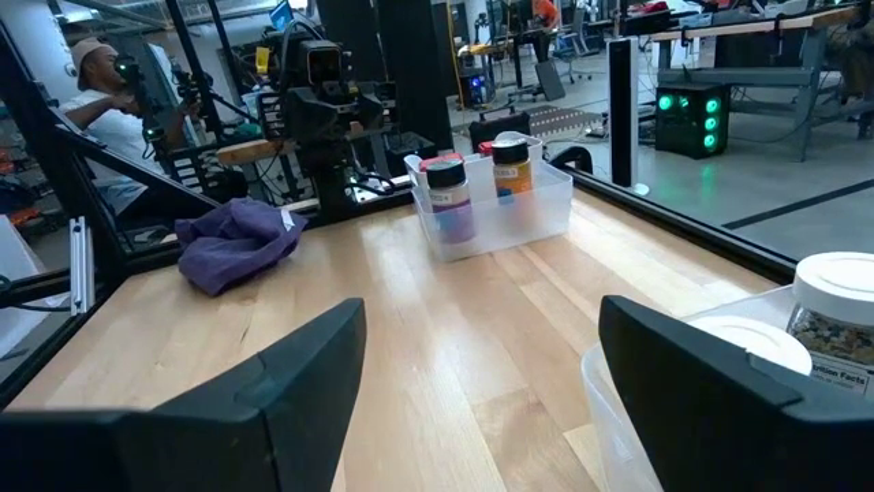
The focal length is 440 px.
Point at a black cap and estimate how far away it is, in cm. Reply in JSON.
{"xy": [444, 172], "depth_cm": 50.5}
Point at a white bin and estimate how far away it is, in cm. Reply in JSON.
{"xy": [516, 219], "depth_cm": 53.7}
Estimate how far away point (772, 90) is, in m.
3.728
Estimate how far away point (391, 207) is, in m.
0.777
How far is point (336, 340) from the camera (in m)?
0.087
